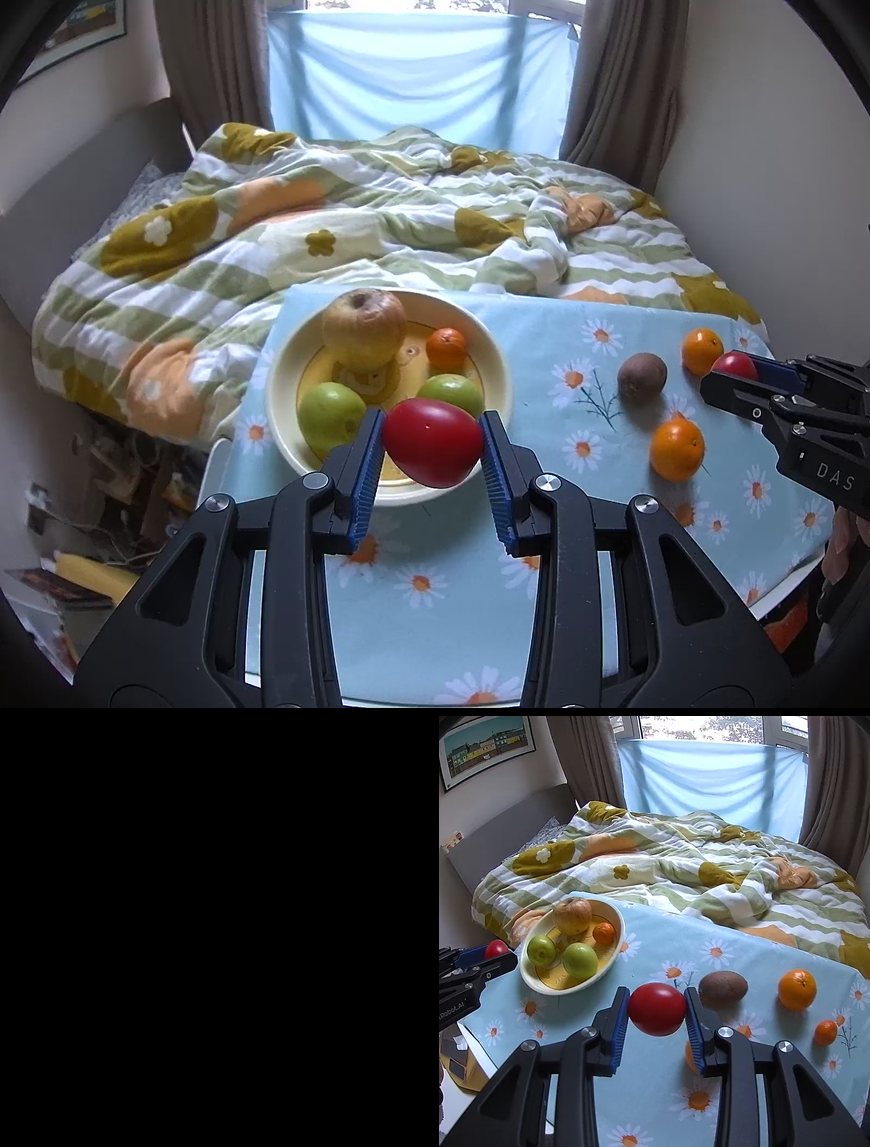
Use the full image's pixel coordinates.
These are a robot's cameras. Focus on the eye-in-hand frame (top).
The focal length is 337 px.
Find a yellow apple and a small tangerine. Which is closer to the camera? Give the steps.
Yellow apple: at (363, 329), depth ≈ 25.2 cm
Small tangerine: at (446, 348), depth ≈ 28.3 cm
Comparison: 25.2 < 28.3
Closer to the camera: yellow apple
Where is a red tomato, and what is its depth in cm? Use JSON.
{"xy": [432, 447], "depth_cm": 9.9}
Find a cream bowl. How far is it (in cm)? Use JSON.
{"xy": [497, 359], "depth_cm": 28.0}
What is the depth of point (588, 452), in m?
0.259
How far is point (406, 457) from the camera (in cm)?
10.1
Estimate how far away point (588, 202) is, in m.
0.864
